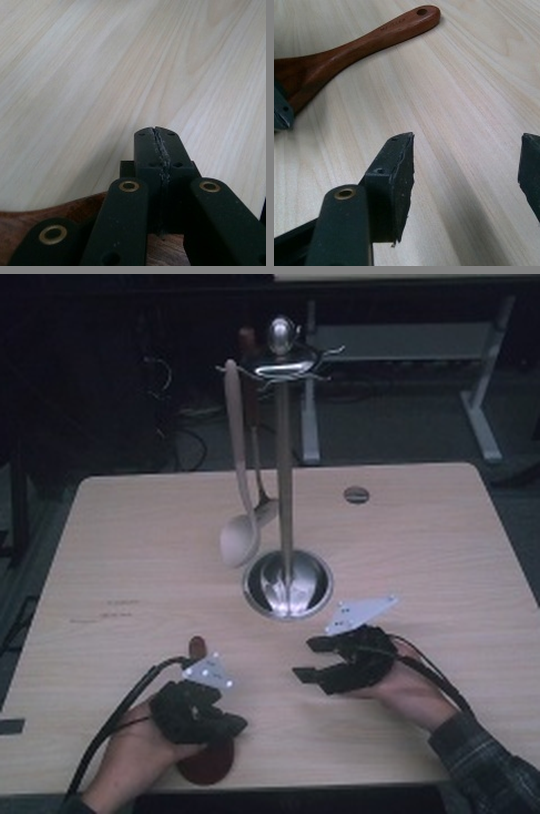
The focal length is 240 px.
Input: Less than 10 inches from the camera: is that where the dark wooden spatula @ x=313, y=67 is?
Output: Yes.
Input: Is point x=384, y=104 farther from the camera than point x=539, y=139, or is it the other way around?
Output: Point x=384, y=104.
Input: Which of the two, point x=302, y=237 or point x=323, y=12, is further from the camera?
Output: Point x=323, y=12.
Input: Distance of point x=315, y=120 from the lens?
Output: 7.3 inches.
Input: For this image, determine the depth of point x=318, y=191.
Output: 6.0 inches.
Input: How far apart are point x=318, y=191 and point x=323, y=12 in real space, point to point?
Output: 8.0 inches.
